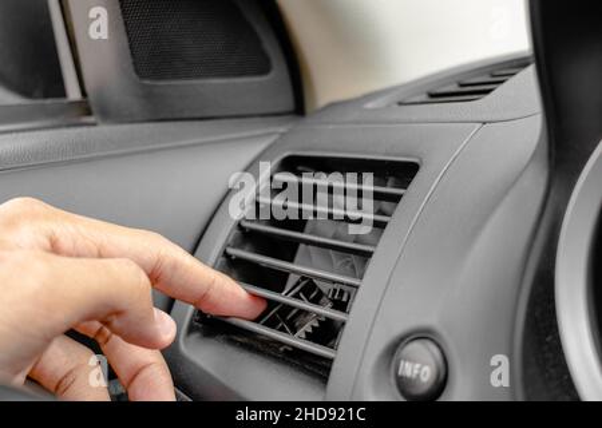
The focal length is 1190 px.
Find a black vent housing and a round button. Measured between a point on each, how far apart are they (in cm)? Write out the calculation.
Black vent housing: pixel (308, 257), depth ≈ 56.0 cm
Round button: pixel (420, 369), depth ≈ 45.9 cm
Gap across the image ≈ 5.8 cm
Depth gap = 56.0 - 45.9 = 10.1 cm
Distance = √(gap across the image² + depth gap²) = √(5.8² + 10.1²) = 11.6 cm
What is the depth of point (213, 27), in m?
0.684
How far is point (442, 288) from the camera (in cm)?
46.5
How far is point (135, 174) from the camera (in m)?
0.599
